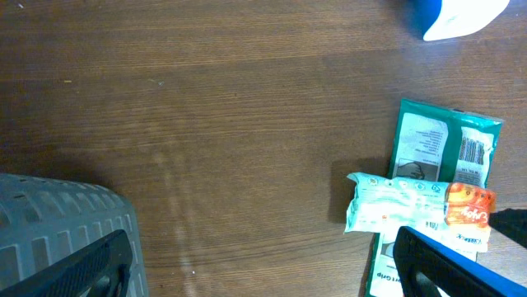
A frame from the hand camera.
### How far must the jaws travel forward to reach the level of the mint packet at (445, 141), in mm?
Around 254 mm.

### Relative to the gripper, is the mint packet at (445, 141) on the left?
Nope.

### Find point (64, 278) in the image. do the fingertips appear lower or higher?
Higher.

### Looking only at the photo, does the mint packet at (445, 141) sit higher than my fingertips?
Yep.

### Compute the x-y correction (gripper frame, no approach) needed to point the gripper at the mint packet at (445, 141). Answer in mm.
Right: 244 mm and down: 75 mm.

